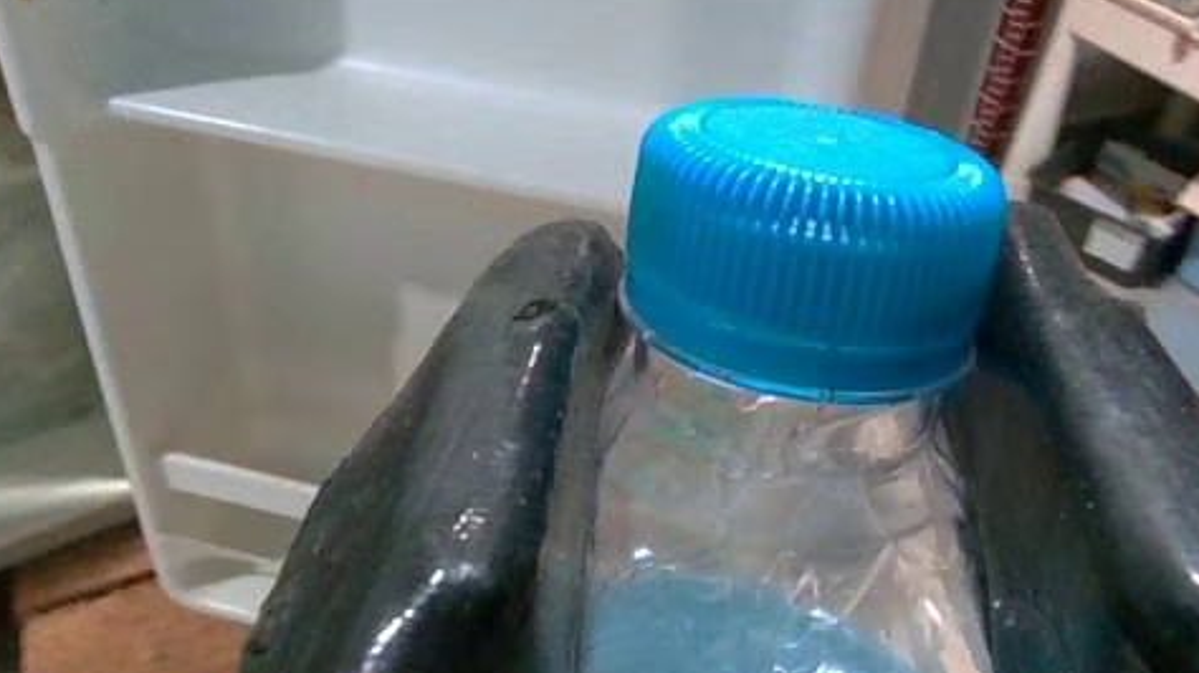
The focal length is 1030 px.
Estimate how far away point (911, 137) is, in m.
0.088
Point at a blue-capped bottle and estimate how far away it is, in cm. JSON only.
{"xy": [823, 345], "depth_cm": 7.5}
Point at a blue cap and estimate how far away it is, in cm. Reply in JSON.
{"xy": [810, 244], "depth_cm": 7.3}
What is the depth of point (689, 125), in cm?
8.4
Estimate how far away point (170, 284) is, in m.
0.533
